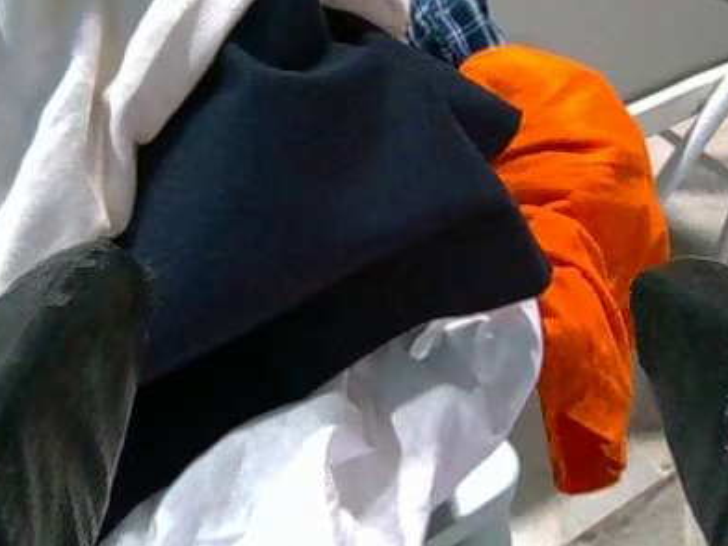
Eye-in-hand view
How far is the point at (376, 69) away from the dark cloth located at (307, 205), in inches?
1.7 inches
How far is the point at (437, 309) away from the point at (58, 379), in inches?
6.6 inches
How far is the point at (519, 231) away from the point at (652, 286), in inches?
5.2 inches
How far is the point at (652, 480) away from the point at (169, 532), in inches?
30.7 inches
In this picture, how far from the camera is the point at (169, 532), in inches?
7.9 inches
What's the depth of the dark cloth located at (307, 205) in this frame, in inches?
7.8 inches
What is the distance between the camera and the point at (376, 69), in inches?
8.1 inches
